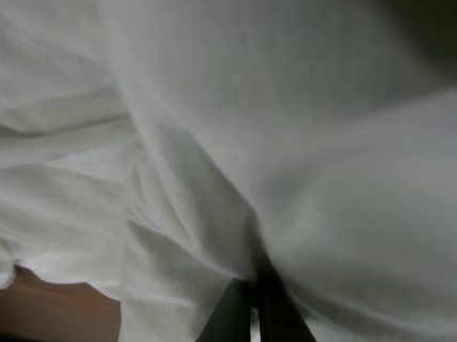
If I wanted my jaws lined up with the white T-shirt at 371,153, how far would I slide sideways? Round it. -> Right 3 cm.
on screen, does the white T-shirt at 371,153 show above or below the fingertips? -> Above.
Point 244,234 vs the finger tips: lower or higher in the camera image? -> Higher.
